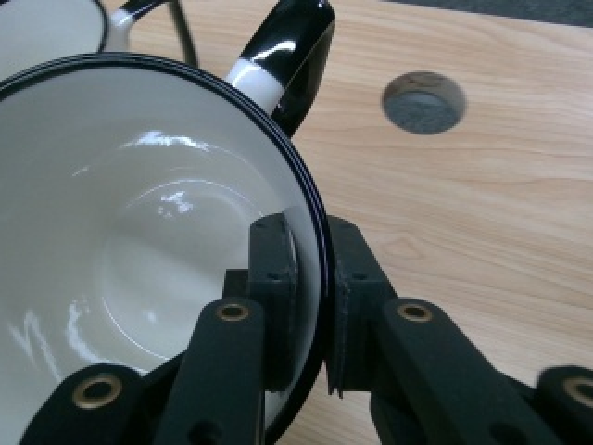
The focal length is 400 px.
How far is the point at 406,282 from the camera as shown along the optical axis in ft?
0.67

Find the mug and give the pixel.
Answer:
(104, 251)

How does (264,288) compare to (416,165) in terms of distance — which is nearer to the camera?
(264,288)

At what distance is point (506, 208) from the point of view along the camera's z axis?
21.9 cm

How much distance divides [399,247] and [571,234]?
0.08 metres

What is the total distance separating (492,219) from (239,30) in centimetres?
21.5

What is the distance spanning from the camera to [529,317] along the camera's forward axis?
19.4 cm

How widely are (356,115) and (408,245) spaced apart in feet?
0.29

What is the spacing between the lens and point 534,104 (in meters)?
0.25

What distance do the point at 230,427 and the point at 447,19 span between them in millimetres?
306

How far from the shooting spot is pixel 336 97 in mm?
259

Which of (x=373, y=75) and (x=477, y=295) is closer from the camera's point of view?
(x=477, y=295)

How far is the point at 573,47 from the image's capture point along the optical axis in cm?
26.3

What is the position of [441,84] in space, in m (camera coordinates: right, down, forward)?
(0.090, -0.086, 0.258)

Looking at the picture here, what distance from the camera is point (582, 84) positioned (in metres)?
0.25

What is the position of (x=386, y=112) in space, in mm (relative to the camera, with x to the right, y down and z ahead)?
(55, -68, 254)

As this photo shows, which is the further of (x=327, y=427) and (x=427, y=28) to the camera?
(x=427, y=28)

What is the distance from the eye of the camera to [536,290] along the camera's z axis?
20.0 centimetres
